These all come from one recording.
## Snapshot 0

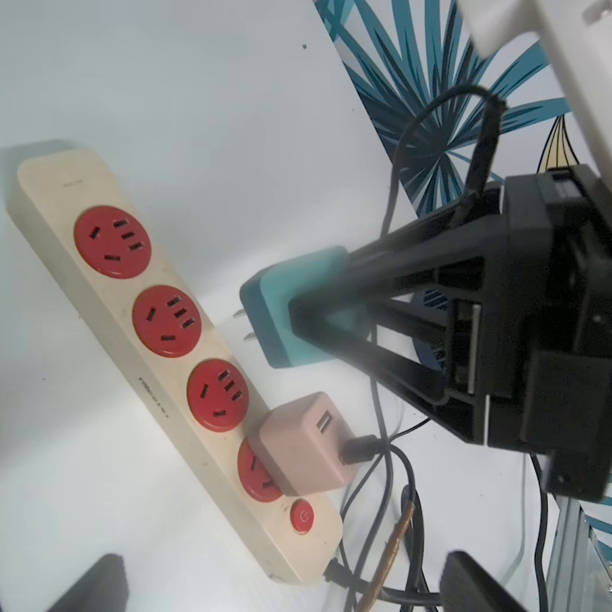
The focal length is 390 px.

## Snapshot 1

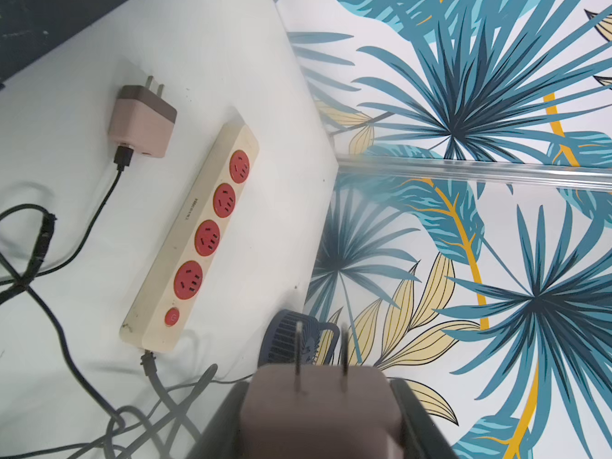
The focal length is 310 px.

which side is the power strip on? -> left
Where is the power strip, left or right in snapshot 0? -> left
